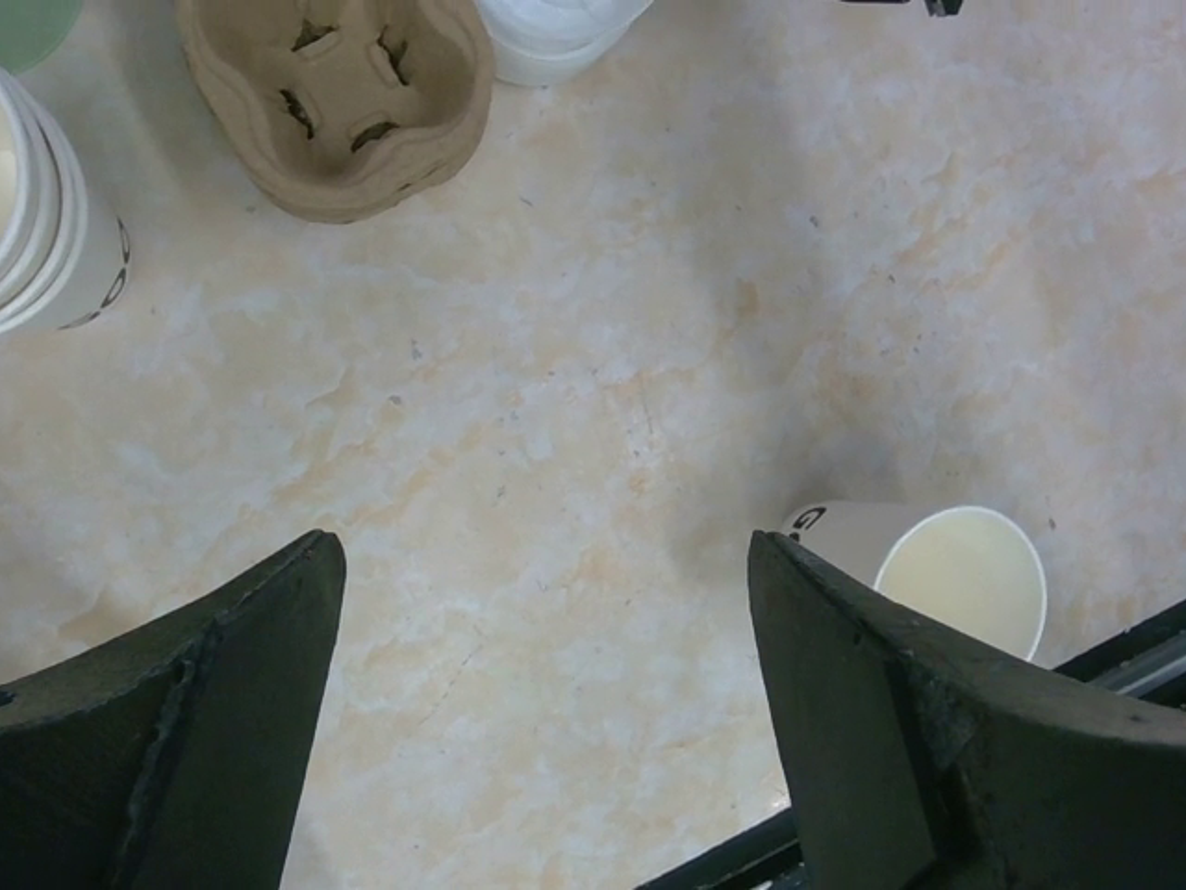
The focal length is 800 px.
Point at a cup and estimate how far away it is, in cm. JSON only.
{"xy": [958, 575], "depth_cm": 38.1}
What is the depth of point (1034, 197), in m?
0.458
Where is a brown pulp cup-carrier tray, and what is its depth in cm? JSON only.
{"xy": [338, 93], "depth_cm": 33.5}
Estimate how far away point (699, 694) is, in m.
0.433
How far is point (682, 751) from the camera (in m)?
0.433
